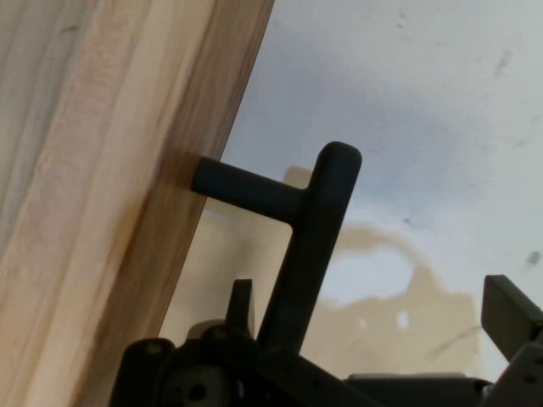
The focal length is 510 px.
depth check: the spot at pixel (508,312) vs the spot at pixel (367,42), which is farther
Reply in plain English.
Answer: My answer is the spot at pixel (367,42).
How far away does the spot at pixel (367,359) sit from the point where this was shot? I need it in metres. Reply in plain English.
Answer: Close to 0.243 metres.
Guess how far the spot at pixel (443,260) is from the lens. I need it in metres. Reply in plain English.
Answer: I'd say 0.246 metres.
how far away is the spot at pixel (338,330) from the camera in this shot
I need it in metres. Reply in plain English.
Answer: Maybe 0.244 metres.
Distance of the spot at pixel (508,312) relative to the spot at pixel (338,330)? I need it in metres. Reply in plain English.
Answer: Somewhere around 0.103 metres.
What is the depth value of the spot at pixel (348,315)? I need it in metres. Reply in plain English.
Answer: It's roughly 0.245 metres from the lens.
Give me the range from the camera to the spot at pixel (429,264). I need it in metres. Reply in plain English.
Answer: Maybe 0.246 metres.
Work out how far the spot at pixel (367,359) is from the spot at pixel (429,264). I need it in metres. Reply in plain English.
Answer: Looks like 0.054 metres.
